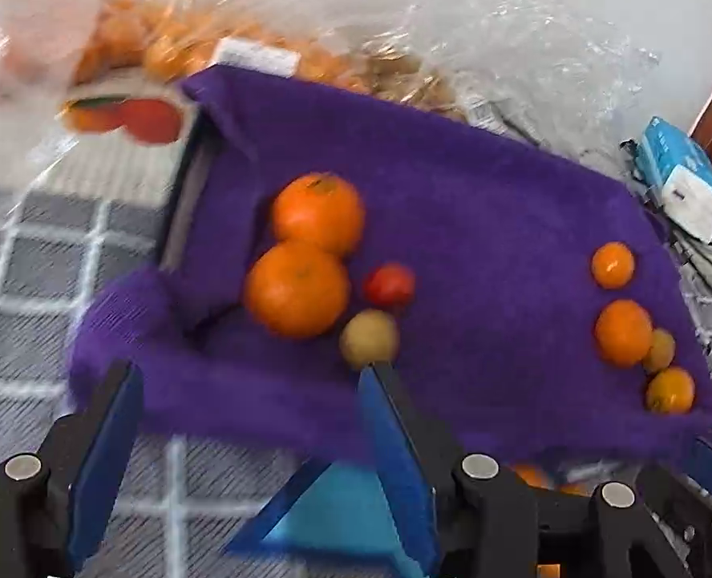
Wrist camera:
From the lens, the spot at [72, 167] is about 23.0 centimeters away.
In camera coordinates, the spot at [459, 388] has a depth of 22.3 centimeters.
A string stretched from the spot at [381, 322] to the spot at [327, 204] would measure 5.8 centimeters.
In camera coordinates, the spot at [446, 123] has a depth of 30.8 centimeters.
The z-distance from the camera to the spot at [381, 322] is 20.3 centimeters.
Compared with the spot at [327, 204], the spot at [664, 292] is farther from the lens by 8.0 centimeters.
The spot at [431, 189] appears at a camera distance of 30.8 centimeters.
